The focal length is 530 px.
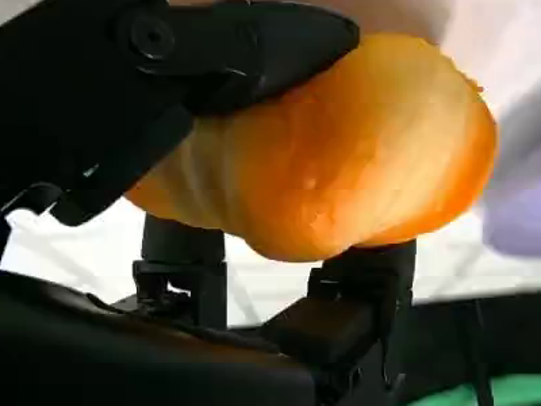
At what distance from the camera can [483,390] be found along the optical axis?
0.599 metres

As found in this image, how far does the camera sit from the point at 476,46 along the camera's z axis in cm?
15.2

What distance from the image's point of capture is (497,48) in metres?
0.153

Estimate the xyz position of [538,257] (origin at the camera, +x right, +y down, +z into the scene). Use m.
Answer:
(0.150, 0.030, 0.282)

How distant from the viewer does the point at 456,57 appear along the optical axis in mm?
157

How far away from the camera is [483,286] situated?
1.485 feet

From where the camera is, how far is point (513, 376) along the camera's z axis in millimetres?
653

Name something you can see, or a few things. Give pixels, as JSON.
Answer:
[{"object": "bread", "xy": [334, 153]}]

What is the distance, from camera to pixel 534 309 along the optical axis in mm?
633

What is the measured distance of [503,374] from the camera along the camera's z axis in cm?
65.3
